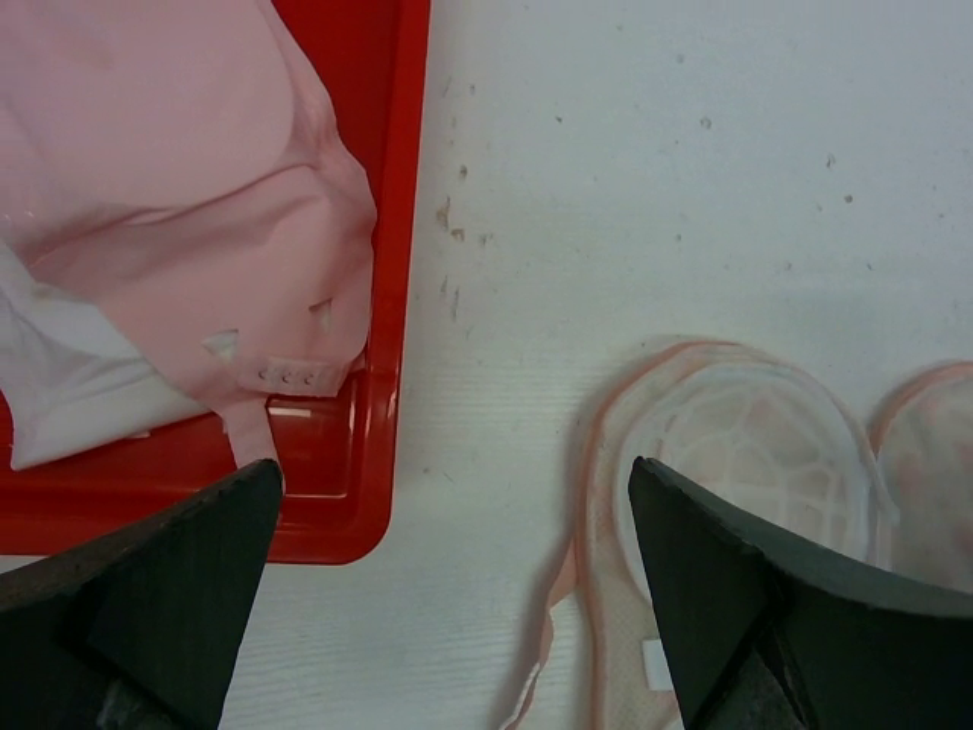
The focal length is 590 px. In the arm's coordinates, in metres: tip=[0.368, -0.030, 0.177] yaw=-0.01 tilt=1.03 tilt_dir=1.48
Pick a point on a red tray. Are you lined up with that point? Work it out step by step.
Red tray: at (388, 458)
Going straight down, the gripper lands at: (430, 474)
Error right in the image ≈ -0.020 m
Error up in the image ≈ 0.005 m
Image right, in the arm's axes = (cos(yaw), sin(yaw)) = (cos(-0.01), sin(-0.01)) = (1.000, -0.010)
Image up, in the arm's axes = (-sin(yaw), cos(yaw)) = (0.010, 1.000)
Move = error right × image right + error up × image up = -0.020 × (1.000, -0.010) + 0.005 × (0.010, 1.000) = (-0.020, 0.005) m
Goal = tip + move = (0.368, -0.030) + (-0.020, 0.005) = (0.348, -0.025) m
Distance to move = √((-0.020)² + 0.005²) = 0.021 m
Lined up (within 0.02 m)? 0.021 ≥ 0.02, so no
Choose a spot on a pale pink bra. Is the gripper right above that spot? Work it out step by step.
Pale pink bra: at (184, 183)
Going straight down, the gripper lands at: (430, 474)
Error right in the image ≈ -0.111 m
Error up in the image ≈ 0.120 m
Image right, in the arm's axes = (cos(yaw), sin(yaw)) = (cos(-0.01), sin(-0.01)) = (1.000, -0.010)
Image up, in the arm's axes = (-sin(yaw), cos(yaw)) = (0.010, 1.000)
Move = error right × image right + error up × image up = -0.111 × (1.000, -0.010) + 0.120 × (0.010, 1.000) = (-0.110, 0.121) m
Goal = tip + move = (0.368, -0.030) + (-0.110, 0.121) = (0.258, 0.091) m
Distance to move = √((-0.110)² + 0.121²) = 0.164 m
Lined up (within 0.02 m)? 0.164 ≥ 0.02, so no
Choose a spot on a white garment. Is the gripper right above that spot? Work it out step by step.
White garment: at (61, 402)
Going straight down, the gripper lands at: (430, 474)
Error right in the image ≈ -0.167 m
Error up in the image ≈ 0.029 m
Image right, in the arm's axes = (cos(yaw), sin(yaw)) = (cos(-0.01), sin(-0.01)) = (1.000, -0.010)
Image up, in the arm's axes = (-sin(yaw), cos(yaw)) = (0.010, 1.000)
Move = error right × image right + error up × image up = -0.167 × (1.000, -0.010) + 0.029 × (0.010, 1.000) = (-0.167, 0.031) m
Goal = tip + move = (0.368, -0.030) + (-0.167, 0.031) = (0.201, 0.001) m
Distance to move = √((-0.167)² + 0.031²) = 0.170 m
Lined up (within 0.02 m)? 0.170 ≥ 0.02, so no
